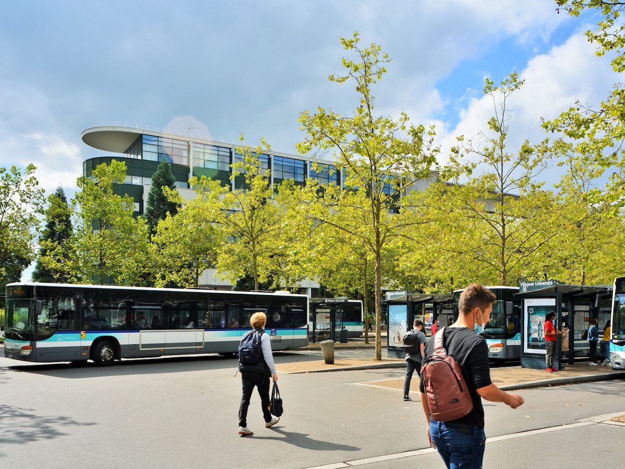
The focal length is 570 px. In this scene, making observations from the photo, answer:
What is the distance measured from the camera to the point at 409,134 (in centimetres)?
1971

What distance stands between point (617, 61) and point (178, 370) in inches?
566

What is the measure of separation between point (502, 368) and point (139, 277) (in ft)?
87.6

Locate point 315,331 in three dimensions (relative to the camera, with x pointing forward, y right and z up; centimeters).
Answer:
(3507, 18, -596)

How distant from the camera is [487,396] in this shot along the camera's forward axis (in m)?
3.49

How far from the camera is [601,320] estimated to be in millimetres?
21491

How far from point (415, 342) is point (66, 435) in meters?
6.57

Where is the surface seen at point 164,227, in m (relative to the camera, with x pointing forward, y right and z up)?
(36.11, -9.29, 0.46)

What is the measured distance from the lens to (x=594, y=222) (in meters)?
25.6

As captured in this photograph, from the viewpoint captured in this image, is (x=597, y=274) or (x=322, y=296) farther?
(x=322, y=296)

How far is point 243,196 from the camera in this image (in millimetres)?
29262

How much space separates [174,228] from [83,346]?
1707 centimetres

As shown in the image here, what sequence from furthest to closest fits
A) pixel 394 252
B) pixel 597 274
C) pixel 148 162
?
pixel 148 162 → pixel 394 252 → pixel 597 274

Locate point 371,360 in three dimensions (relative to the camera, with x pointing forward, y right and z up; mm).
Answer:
(20607, 2130, -4566)

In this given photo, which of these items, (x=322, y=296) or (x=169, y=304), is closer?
(x=169, y=304)

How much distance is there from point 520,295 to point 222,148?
1977 inches

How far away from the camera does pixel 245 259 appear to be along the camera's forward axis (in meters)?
31.8

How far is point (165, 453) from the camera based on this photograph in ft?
23.2

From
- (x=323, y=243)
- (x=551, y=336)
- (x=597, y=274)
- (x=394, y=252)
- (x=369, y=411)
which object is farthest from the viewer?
(x=394, y=252)

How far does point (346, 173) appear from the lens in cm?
2227

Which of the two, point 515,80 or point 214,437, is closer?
point 214,437

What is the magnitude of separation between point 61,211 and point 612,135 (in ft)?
95.7

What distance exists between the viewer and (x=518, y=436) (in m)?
7.99
